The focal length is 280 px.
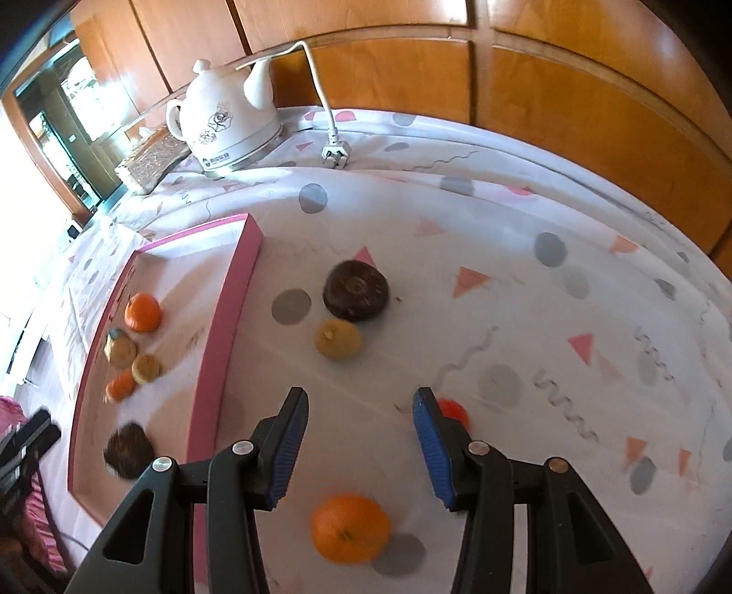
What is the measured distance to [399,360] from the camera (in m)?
0.18

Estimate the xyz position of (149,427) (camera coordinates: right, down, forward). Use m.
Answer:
(-0.174, 0.090, 0.173)

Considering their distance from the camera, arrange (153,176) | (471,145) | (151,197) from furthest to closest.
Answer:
(153,176) > (151,197) > (471,145)

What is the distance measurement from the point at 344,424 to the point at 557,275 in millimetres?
199

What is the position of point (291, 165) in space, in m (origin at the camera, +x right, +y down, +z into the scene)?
(-0.089, -0.200, 0.319)

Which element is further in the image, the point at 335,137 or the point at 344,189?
the point at 335,137

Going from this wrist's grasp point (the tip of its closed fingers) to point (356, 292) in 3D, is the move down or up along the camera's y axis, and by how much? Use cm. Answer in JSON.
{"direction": "up", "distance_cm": 5.4}

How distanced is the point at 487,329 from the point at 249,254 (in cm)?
19.8

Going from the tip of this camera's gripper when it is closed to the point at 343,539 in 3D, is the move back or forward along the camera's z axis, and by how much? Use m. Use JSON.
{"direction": "back", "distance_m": 0.027}

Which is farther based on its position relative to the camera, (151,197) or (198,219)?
(151,197)

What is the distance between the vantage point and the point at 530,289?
187 millimetres

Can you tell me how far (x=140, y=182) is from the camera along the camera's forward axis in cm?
41.6

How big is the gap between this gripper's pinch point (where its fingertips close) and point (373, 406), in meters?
0.04

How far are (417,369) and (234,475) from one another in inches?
5.21

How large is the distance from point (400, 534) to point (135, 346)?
0.901 ft

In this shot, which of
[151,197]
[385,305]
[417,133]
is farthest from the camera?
[151,197]

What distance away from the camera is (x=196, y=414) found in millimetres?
146

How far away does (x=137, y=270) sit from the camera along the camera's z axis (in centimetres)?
26.7

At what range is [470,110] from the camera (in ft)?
0.84

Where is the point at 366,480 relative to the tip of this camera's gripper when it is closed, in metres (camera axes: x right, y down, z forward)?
(0.003, 0.057, 0.015)

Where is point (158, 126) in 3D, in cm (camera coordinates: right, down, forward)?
(-47.3, -45.3, 41.3)

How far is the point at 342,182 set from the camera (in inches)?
9.46

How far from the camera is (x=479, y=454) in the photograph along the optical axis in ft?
0.23

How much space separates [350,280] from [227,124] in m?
0.32

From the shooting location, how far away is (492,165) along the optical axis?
0.24m

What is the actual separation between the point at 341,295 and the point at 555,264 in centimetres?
17.7

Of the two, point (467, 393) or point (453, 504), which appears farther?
point (467, 393)
